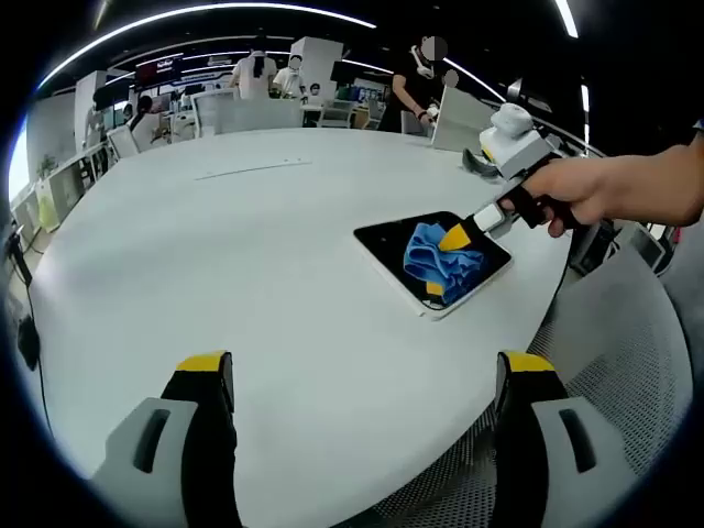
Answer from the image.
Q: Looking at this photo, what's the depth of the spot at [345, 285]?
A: Its depth is about 25.2 centimeters.
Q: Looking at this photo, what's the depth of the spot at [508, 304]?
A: Its depth is about 26.7 centimeters.
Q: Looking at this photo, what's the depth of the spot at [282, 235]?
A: Its depth is about 30.2 centimeters.
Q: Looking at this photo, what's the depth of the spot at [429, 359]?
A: Its depth is about 19.6 centimeters.
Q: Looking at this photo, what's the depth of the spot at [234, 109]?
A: Its depth is about 82.2 centimeters.
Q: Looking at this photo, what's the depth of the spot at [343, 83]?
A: Its depth is about 328.0 centimeters.
